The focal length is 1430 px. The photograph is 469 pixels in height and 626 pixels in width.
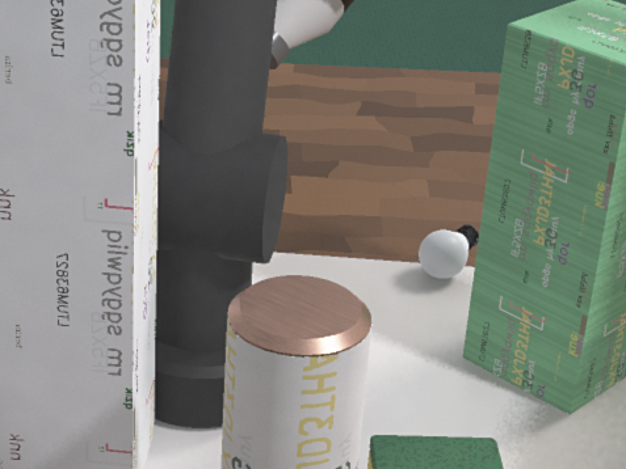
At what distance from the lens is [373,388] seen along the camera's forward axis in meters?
0.717

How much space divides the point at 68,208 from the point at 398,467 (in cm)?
17.8

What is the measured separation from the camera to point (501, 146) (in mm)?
684

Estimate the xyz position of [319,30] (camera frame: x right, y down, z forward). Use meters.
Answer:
(0.004, -0.134, 0.937)

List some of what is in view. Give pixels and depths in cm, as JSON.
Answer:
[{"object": "box", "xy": [583, 195], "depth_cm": 66.0}, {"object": "bulb", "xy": [446, 250], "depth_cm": 80.2}]

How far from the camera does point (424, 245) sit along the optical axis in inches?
31.87

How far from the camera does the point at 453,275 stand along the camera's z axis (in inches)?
31.97

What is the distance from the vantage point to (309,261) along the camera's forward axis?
827 mm

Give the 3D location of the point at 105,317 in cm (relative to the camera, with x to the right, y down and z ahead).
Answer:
(-8.4, 3.4, 57.6)

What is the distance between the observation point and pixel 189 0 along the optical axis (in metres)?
0.628

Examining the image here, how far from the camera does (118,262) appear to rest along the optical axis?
56.4 cm

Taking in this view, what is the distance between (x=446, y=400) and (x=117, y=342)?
20.0 centimetres

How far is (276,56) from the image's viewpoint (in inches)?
36.33
